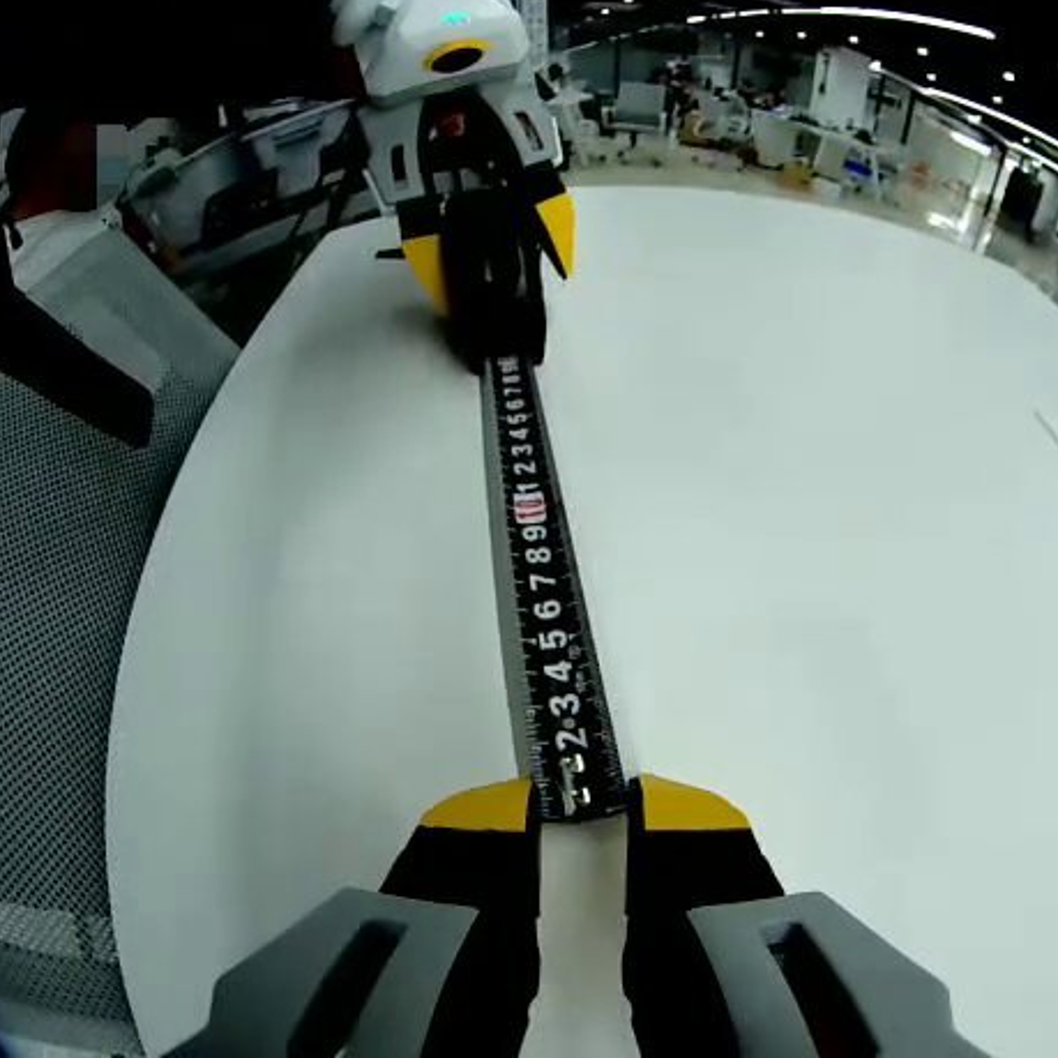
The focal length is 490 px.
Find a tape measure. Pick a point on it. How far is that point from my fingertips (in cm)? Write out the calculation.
Where the fingertips would meet: at (602, 760), depth ≈ 12.5 cm
Tape measure: at (552, 671), depth ≈ 13.6 cm
Ahead = object depth - fingertip depth = 13.6 - 12.5 = 1.1 cm
Right of the fingertips ≈ -1.4 cm
Down from the fingertips ≈ -2.3 cm
Total distance = sqrt(ahead^2 + right^2 + down^2) = sqrt(1.1^2 + (-1.4)^2 + (-2.3)^2) = 2.9 cm
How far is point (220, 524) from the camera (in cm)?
17.6
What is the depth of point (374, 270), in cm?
33.3
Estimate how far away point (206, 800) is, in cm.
11.2
